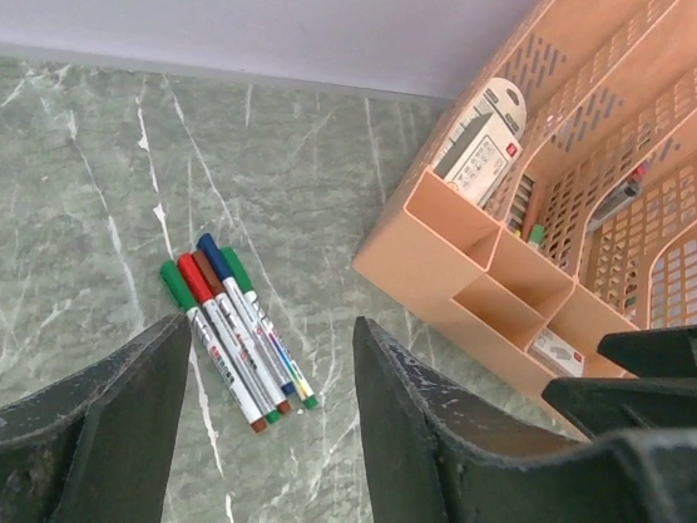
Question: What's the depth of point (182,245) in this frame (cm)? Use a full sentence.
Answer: The range from the camera to point (182,245) is 42.0 cm.

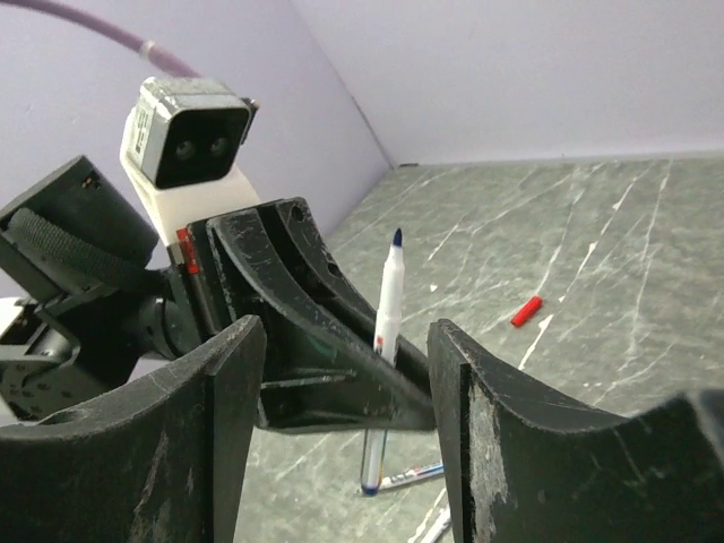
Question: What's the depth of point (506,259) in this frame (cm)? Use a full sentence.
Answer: The range from the camera to point (506,259) is 64.0 cm.

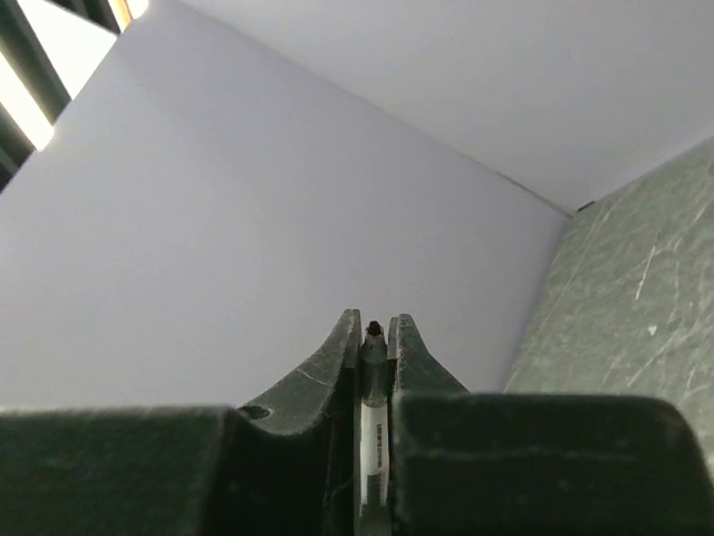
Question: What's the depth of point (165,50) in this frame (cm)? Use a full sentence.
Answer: The range from the camera to point (165,50) is 87.1 cm.

